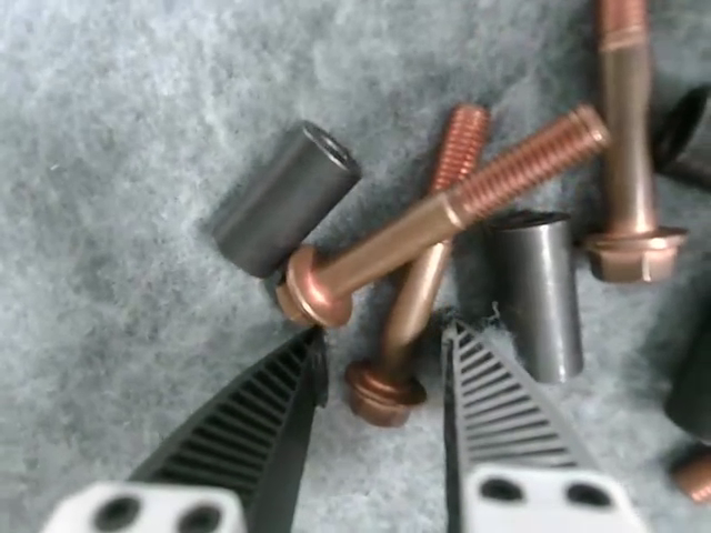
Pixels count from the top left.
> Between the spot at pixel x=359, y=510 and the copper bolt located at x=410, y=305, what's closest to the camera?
It looks like the copper bolt located at x=410, y=305 is nearer.
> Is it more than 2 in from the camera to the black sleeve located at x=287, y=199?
Yes
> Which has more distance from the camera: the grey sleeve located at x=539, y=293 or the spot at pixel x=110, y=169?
The spot at pixel x=110, y=169 is further away.
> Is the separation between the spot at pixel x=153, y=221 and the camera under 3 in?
No
